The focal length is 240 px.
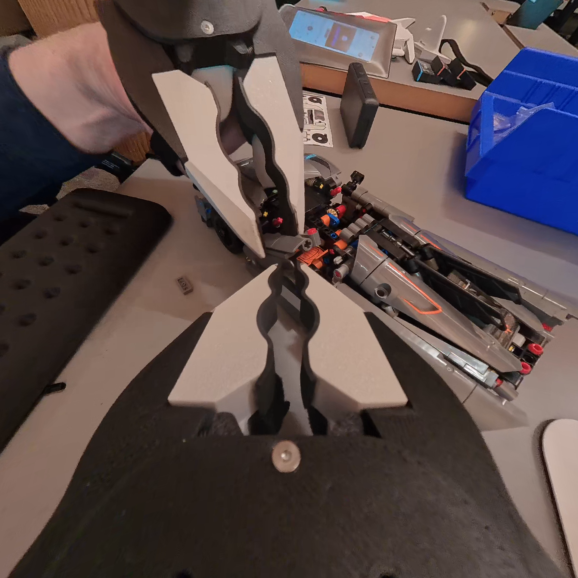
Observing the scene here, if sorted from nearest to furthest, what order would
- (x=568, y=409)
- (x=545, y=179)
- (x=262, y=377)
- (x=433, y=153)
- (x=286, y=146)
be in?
(x=262, y=377)
(x=286, y=146)
(x=568, y=409)
(x=545, y=179)
(x=433, y=153)

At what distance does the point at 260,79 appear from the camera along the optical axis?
0.134 meters

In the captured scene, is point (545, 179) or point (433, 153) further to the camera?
point (433, 153)

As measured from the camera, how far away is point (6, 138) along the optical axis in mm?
186

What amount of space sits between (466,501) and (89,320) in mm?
221

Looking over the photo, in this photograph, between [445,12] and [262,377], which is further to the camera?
[445,12]

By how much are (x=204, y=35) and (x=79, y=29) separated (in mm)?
107

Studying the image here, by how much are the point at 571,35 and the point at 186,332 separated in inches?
172.17

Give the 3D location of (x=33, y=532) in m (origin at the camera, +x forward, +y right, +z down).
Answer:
(0.124, -0.131, 0.125)

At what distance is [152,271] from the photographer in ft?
0.697

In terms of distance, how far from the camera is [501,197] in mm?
286

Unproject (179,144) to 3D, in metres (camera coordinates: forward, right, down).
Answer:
(0.123, -0.056, -0.074)

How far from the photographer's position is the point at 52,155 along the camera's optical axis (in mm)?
205

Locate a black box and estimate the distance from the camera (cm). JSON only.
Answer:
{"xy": [358, 103], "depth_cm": 31.7}

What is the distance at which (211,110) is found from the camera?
0.127 metres

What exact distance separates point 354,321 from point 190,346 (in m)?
0.058

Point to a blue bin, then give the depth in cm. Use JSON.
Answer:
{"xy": [532, 141], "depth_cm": 23.2}

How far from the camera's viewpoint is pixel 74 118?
0.615 ft

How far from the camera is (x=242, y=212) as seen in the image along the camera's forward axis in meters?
0.137
